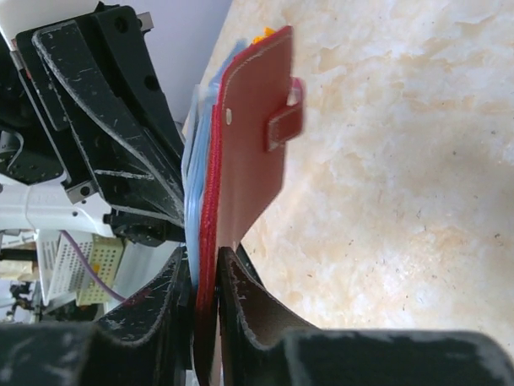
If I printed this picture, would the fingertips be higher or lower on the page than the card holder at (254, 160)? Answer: Lower.
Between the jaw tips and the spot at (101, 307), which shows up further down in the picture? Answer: The spot at (101, 307).
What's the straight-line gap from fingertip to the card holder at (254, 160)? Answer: Roughly 2.2 in.
